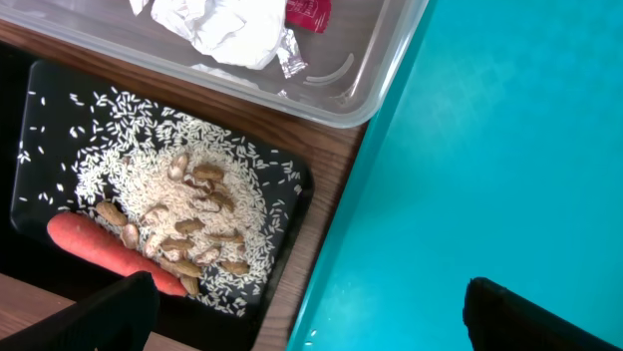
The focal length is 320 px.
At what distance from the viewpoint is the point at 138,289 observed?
0.086m

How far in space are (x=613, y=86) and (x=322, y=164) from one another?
0.724ft

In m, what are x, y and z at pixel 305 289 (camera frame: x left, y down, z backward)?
(0.005, 0.104, -0.296)

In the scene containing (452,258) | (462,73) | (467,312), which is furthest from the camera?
(452,258)

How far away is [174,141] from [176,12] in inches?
4.05

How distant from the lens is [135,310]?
3.31 inches

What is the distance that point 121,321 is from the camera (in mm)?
78

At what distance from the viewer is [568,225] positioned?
25.8 centimetres

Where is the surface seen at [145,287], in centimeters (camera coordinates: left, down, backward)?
(4.6, 3.1, -8.9)

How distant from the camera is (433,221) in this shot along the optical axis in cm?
26.9

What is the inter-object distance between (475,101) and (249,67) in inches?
6.73

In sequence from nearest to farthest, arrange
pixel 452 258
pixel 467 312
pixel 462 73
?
pixel 467 312 < pixel 462 73 < pixel 452 258

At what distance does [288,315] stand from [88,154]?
231 mm

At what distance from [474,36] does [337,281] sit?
0.740 feet

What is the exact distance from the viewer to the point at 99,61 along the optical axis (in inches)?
10.47

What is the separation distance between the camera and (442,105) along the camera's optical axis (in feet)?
0.811

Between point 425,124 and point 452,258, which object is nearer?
point 425,124

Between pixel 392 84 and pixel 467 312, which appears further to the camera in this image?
pixel 392 84

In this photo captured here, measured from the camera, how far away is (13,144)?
0.285 metres

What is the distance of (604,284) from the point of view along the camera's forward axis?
265 mm

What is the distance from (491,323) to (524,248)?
0.227 m

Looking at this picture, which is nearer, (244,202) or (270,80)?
(270,80)

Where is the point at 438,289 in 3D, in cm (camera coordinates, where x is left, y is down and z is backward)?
(-11.1, 10.0, -28.2)
